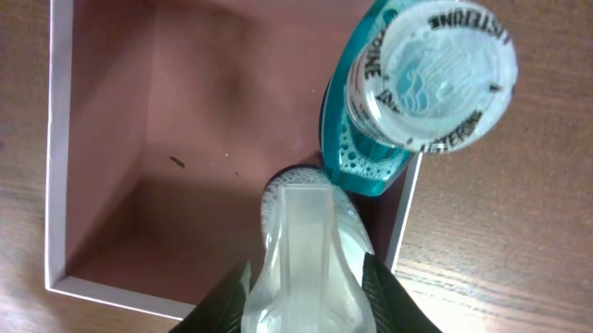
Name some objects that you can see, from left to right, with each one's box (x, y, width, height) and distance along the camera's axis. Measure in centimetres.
1. white box: [45, 0, 377, 319], 24.7 cm
2. teal mouthwash bottle: [320, 0, 197, 196], 6.1 cm

